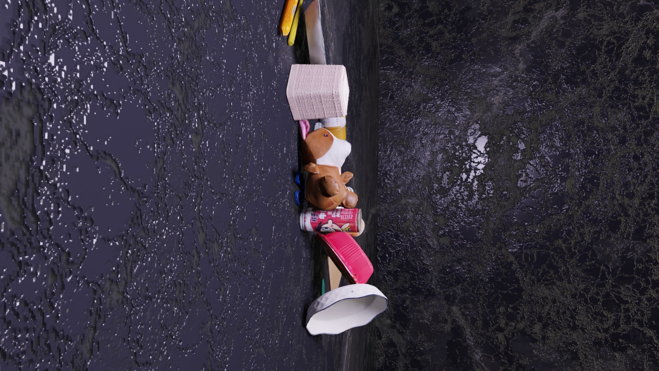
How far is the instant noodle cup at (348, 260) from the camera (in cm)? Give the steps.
Edge pixels: (331, 232), (367, 282)
Real size: about 15.5 cm
Size in pixels = sqrt((367 - 331)^2 + (282 - 232)^2) = 62 px
Focal length: about 470 px
Depth = focal length * real size / size in pixels = 470 * 15.5 / 62 = 117.5 cm
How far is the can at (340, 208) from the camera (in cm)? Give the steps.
Edge pixels: (342, 207), (328, 256)
Real size: about 13.9 cm
Size in pixels = sqrt((342 - 328)^2 + (256 - 207)^2) = 51 px
Depth = focal length * real size / size in pixels = 470 * 13.9 / 51 = 128.1 cm
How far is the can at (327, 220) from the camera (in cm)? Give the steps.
Edge pixels: (299, 218), (362, 221)
Real size: about 14.0 cm
Size in pixels = sqrt((362 - 299)^2 + (221 - 218)^2) = 63 px
Depth = focal length * real size / size in pixels = 470 * 14.0 / 63 = 104.4 cm
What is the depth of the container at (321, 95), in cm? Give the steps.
Edge pixels: (286, 92), (349, 92)
Real size: about 13.0 cm
Size in pixels = 349 - 286 = 63 px
Depth = focal length * real size / size in pixels = 470 * 13.0 / 63 = 97.0 cm
